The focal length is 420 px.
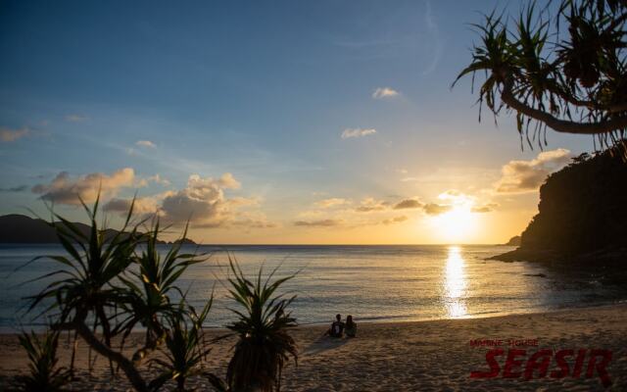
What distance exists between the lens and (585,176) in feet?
225

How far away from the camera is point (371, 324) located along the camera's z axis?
68.7 ft

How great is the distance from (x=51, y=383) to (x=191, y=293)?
35.7m

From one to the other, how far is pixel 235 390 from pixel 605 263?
66503mm

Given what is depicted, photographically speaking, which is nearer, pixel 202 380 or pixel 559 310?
pixel 202 380

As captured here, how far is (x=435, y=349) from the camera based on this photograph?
44.0 ft

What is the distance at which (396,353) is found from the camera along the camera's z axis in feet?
43.1

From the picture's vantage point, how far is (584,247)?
222ft

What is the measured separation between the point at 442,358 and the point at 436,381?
9.46 ft

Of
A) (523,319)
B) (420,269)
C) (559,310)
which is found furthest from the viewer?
(420,269)

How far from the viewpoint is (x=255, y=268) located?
7369 centimetres

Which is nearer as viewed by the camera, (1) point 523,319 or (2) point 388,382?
(2) point 388,382

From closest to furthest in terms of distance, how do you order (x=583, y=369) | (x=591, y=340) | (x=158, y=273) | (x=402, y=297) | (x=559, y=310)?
1. (x=158, y=273)
2. (x=583, y=369)
3. (x=591, y=340)
4. (x=559, y=310)
5. (x=402, y=297)

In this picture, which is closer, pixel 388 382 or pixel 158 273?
pixel 158 273

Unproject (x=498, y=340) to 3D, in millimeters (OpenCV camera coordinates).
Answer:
(6374, 4987, 14398)

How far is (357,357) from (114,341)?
10.5m

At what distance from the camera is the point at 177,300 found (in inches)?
1325

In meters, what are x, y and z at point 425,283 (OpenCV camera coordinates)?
(13.09, 10.23, 48.69)

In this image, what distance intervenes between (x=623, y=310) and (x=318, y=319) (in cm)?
1622

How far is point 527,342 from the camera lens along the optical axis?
1348 centimetres

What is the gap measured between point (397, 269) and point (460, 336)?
61585 millimetres

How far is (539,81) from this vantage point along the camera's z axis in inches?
240

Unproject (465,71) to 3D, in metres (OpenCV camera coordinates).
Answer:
(2.34, -1.91, 6.39)
